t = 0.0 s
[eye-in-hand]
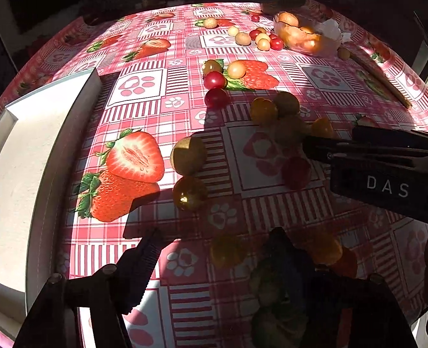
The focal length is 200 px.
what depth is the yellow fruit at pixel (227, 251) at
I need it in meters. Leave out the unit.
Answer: 0.10
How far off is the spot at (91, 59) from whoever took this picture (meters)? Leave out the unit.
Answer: 0.28
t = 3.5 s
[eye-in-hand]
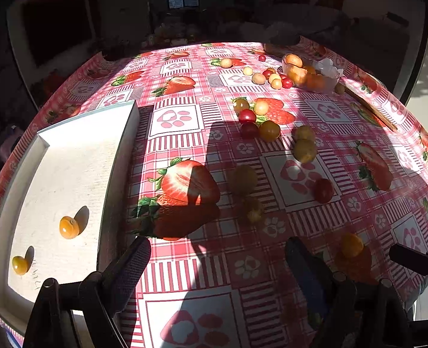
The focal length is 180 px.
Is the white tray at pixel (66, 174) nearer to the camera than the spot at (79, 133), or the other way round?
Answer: white tray at pixel (66, 174)
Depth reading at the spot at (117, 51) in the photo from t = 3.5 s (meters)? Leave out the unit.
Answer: 2.49
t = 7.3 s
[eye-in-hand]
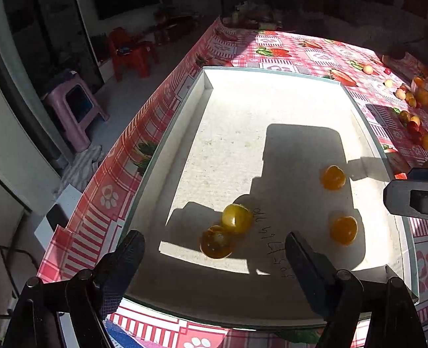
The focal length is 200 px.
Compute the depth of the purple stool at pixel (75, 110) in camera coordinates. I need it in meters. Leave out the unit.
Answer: 1.03
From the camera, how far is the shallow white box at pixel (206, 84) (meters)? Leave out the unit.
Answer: 0.28
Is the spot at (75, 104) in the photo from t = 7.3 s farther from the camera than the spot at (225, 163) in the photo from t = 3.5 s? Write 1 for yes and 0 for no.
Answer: 1
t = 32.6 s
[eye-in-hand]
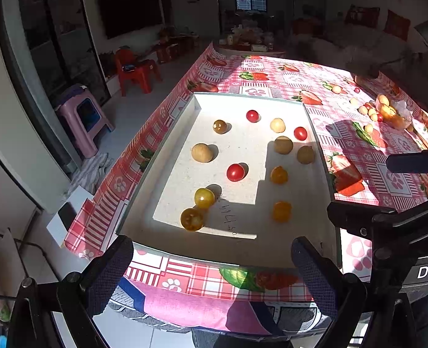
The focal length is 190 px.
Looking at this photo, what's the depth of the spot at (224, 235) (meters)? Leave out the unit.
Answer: 0.18
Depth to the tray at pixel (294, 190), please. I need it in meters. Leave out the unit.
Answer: 0.22
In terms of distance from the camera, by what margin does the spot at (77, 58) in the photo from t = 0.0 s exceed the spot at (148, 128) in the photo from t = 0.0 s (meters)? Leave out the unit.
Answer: 0.13
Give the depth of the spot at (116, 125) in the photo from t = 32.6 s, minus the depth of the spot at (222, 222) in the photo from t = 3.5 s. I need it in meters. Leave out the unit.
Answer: 1.26
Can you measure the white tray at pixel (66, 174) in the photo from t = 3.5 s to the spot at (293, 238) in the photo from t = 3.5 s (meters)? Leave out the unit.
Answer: 0.25
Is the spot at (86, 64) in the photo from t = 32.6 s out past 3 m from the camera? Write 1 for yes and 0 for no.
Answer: 0
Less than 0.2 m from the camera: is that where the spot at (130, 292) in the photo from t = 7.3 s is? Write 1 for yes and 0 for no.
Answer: 1
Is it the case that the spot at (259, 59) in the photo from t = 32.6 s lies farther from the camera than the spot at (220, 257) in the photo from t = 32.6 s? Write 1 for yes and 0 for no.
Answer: 1
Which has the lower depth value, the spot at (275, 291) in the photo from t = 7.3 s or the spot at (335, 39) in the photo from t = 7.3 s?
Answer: spot at (275, 291) in the photo from t = 7.3 s
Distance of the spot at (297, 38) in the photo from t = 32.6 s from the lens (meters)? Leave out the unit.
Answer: 2.28
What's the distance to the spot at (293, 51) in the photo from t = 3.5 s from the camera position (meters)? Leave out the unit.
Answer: 0.51
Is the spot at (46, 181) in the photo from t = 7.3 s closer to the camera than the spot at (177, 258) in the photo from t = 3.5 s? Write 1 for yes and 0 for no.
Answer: 0
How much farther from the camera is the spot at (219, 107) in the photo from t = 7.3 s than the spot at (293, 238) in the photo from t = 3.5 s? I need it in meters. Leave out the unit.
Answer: 0.15
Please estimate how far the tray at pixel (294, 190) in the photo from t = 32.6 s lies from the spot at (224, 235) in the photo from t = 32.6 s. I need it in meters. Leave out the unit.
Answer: 0.10
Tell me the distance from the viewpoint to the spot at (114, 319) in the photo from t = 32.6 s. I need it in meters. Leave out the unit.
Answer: 0.55
